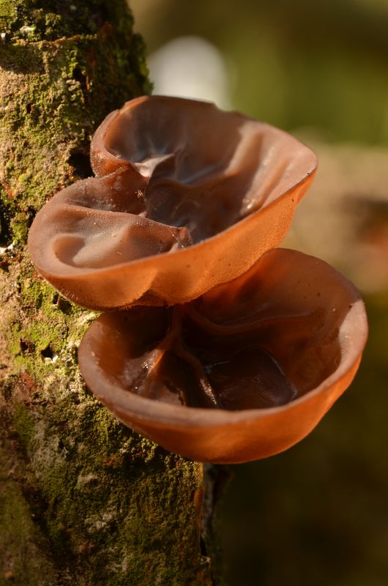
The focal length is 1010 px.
Q: What size is the fungus cap at (232,361) along its longest edge? A rough figure will do.
A: 2 in.
Q: Find the distance between the fungus cap at (232,361) and the camera. A rough figure will do.
A: 7 in.
